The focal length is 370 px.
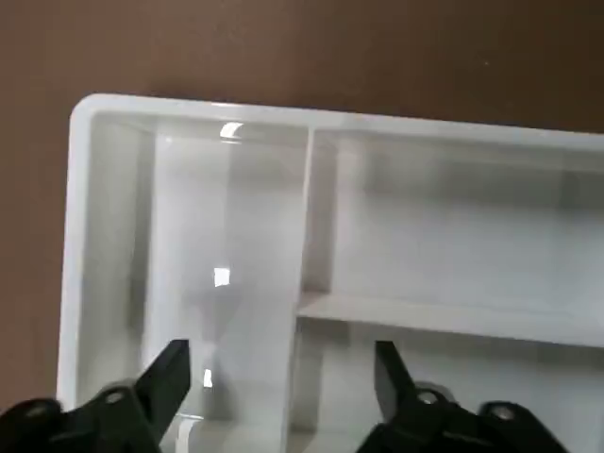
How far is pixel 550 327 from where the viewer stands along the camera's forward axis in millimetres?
150

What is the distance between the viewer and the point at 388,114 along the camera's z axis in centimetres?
16.0

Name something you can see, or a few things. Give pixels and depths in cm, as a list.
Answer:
- partition (227,274): 16.6 cm

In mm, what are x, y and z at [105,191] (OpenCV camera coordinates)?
(-80, -16, 146)

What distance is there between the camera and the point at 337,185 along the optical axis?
16.1 centimetres

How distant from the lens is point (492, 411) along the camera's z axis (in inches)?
3.69

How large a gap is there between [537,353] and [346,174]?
11.6 centimetres

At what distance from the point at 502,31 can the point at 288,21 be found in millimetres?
92

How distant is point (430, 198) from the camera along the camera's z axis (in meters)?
0.159

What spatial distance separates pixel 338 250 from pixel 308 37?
9.5 cm

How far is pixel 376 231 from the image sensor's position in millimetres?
161

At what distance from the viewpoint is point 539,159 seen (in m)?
0.153

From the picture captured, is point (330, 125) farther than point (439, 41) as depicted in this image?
No

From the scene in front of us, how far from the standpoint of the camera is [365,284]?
0.533ft

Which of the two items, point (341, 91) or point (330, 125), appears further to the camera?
point (341, 91)

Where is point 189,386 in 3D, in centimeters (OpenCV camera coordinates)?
(-4.5, 6.1, 14.3)

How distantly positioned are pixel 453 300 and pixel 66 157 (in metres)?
0.188
